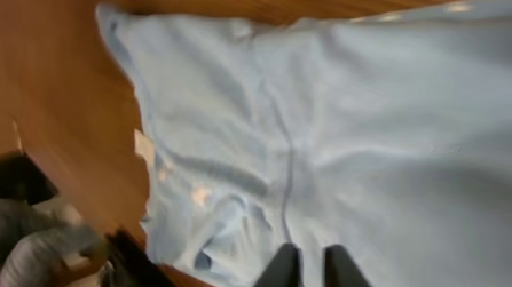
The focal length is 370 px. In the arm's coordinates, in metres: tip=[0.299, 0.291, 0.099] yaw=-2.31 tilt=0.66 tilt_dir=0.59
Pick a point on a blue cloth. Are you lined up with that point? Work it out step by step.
Blue cloth: at (444, 136)
Spot straight below the gripper: (447, 151)
Gap right in the image ≈ -0.002 m
Gap up in the image ≈ 0.007 m
Image right, in the arm's axes = (cos(yaw), sin(yaw)) = (cos(-2.31), sin(-2.31)) = (-0.674, -0.739)
Image up, in the arm's axes = (-sin(yaw), cos(yaw)) = (0.739, -0.674)
Move = gap right · image right + gap up · image up = -0.002 · (-0.674, -0.739) + 0.007 · (0.739, -0.674) = (0.007, -0.003) m
Goal = tip + move = (0.299, 0.291) + (0.007, -0.003) = (0.306, 0.288) m
Length of the move = √(0.007² + (-0.003)²) = 0.008 m
Lined up (within 0.02 m)? 0.008 < 0.02, so yes
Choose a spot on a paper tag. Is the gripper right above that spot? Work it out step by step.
Paper tag: at (144, 145)
Spot straight below the gripper: (447, 151)
Gap right in the image ≈ -0.297 m
Gap up in the image ≈ -0.061 m
Image right, in the arm's axes = (cos(yaw), sin(yaw)) = (cos(-2.31), sin(-2.31)) = (-0.674, -0.739)
Image up, in the arm's axes = (-sin(yaw), cos(yaw)) = (0.739, -0.674)
Move = gap right · image right + gap up · image up = -0.297 · (-0.674, -0.739) + (-0.061) · (0.739, -0.674) = (0.155, 0.261) m
Goal = tip + move = (0.299, 0.291) + (0.155, 0.261) = (0.454, 0.552) m
Length of the move = √(0.155² + 0.261²) = 0.304 m
Lined up (within 0.02 m)? 0.304 ≥ 0.02, so no
